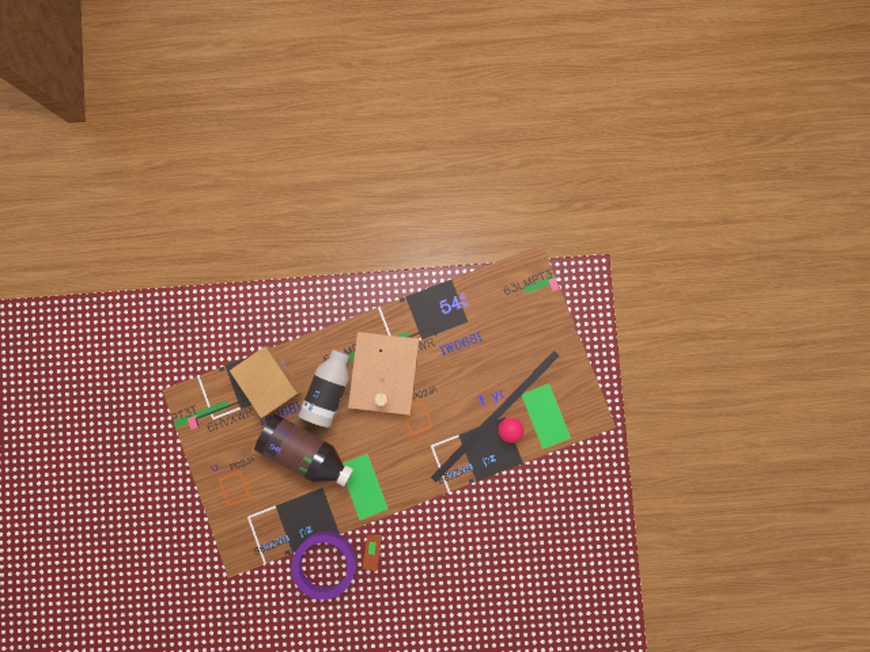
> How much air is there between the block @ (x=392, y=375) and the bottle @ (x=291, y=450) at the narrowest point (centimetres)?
roughly 6.2 cm
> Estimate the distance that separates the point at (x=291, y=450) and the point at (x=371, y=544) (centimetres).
roughly 20.0 cm
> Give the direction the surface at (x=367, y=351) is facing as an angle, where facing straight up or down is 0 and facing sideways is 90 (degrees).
roughly 0 degrees
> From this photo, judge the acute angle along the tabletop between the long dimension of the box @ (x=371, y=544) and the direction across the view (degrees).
roughly 82 degrees
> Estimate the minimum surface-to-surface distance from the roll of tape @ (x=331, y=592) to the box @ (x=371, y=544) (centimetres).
roughly 1.0 cm
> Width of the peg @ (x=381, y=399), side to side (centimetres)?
roughly 1.9 cm
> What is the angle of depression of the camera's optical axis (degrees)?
roughly 86 degrees
